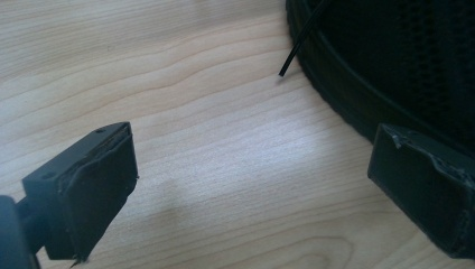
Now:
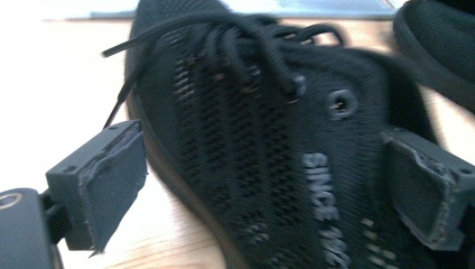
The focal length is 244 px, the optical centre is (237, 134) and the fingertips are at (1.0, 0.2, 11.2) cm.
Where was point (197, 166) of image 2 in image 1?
[443, 91]
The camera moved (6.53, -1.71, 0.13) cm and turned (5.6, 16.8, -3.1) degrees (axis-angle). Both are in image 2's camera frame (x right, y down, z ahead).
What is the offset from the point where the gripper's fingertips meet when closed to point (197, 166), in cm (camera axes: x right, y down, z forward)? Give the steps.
Same point in image 1: (443, 91)
Lens distortion: small
Without the rotation = (443, 91) rotated by (-5.6, -16.8, 3.1) degrees = (342, 128)
Disparity in x = 342 - 197 = 145 px
Pixels from centre = 342 - 237 = 105 px
Depth = (focal length * move right - pixels from centre * move ahead) / disparity = (244 * 6.53 - 105 * 0.13) / 145 = (1593.32 - 13.65) / 145 = 1579.67 / 145 = 10.9 cm
Right of the camera = (x - centre x) * depth / focal length = (197 - 237) * 10.9 / 244 = -1.8 cm
Down from the camera = (y - centre y) * depth / focal length = (166 - 134) * 10.9 / 244 = 1.4 cm
Offset = (right, down, depth) - fingertips = (-1.8, 1.4, 10.9) - (1.0, 0.2, 11.2) = (-2.8, 1.2, -0.3) cm
Would closing now pinch that exact spot? maybe
